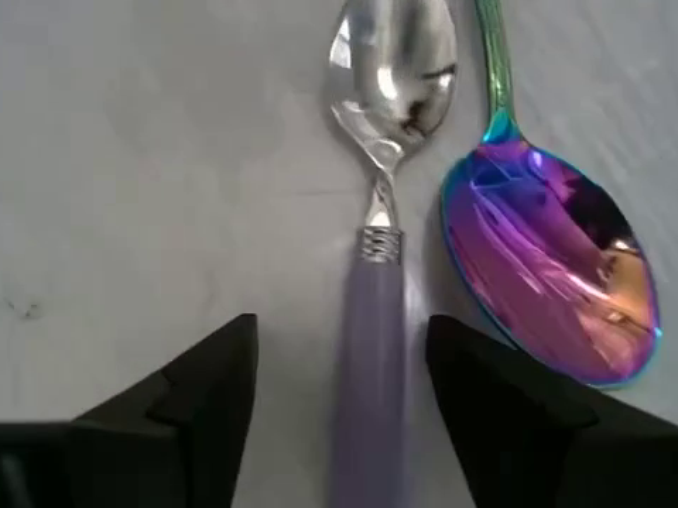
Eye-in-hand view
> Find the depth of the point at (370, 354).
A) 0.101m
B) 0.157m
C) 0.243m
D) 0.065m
A
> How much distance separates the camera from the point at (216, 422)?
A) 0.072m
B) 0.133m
A
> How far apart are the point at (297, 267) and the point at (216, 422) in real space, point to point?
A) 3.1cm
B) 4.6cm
B
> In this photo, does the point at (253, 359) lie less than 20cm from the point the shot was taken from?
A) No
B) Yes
B
